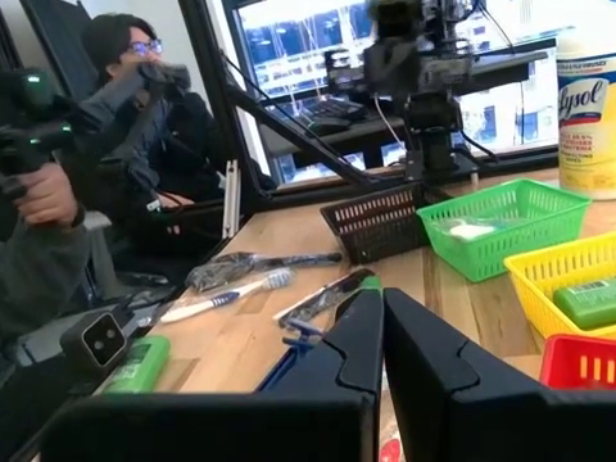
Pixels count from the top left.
> In this image, which is closer: the seated person seen at (5, 258) or pixel (367, 131)?
The seated person seen at (5, 258)
> Tell me the distance from the viewpoint to pixel (131, 439).
Approximately 0.037m
> Determine whether pixel (306, 90) or pixel (1, 280) is closer to the camera.
Pixel (1, 280)
